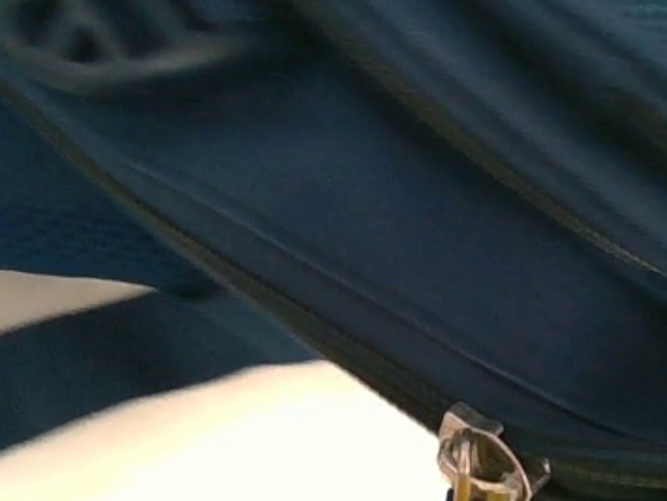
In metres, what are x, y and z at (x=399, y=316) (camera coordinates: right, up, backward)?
(0.010, -0.010, -0.110)

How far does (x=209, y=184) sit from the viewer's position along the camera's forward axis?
0.114m

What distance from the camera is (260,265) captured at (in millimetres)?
113

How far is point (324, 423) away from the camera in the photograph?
0.167 meters

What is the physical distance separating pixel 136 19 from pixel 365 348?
60 mm

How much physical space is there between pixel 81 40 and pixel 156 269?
59 millimetres

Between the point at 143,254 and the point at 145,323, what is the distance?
1.9 cm

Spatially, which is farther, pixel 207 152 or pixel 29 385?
pixel 29 385

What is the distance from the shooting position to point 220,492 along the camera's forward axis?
0.558 feet

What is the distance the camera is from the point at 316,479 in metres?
0.167

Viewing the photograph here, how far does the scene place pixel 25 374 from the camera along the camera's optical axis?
0.577ft

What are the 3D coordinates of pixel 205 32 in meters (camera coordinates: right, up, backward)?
(-0.019, 0.032, -0.116)

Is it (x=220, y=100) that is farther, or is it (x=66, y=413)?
(x=66, y=413)

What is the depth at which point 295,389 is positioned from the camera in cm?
16.8

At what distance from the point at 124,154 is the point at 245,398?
7.2 centimetres

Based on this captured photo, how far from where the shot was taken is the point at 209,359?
0.561ft

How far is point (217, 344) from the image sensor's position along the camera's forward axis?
171mm

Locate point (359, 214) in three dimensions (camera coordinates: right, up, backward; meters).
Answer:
(0.004, 0.005, -0.113)

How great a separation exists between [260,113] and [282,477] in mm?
88
